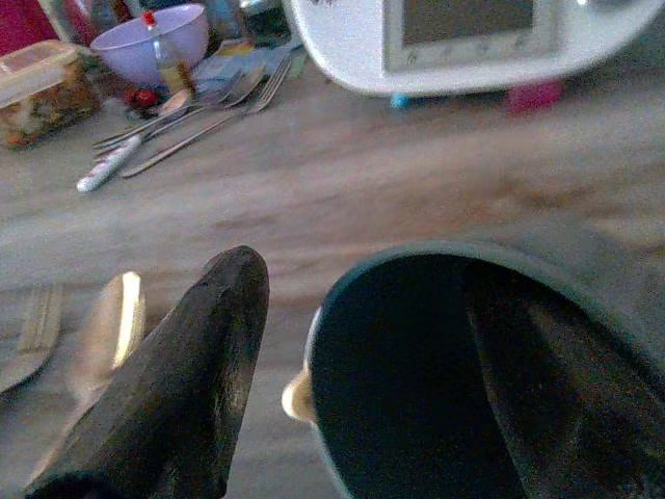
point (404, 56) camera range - 12.5 inches
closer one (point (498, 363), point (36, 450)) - point (498, 363)
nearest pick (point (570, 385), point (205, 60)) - point (570, 385)
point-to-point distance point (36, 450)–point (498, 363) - 8.2 inches
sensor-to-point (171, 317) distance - 2.8 inches
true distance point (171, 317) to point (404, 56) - 11.9 inches
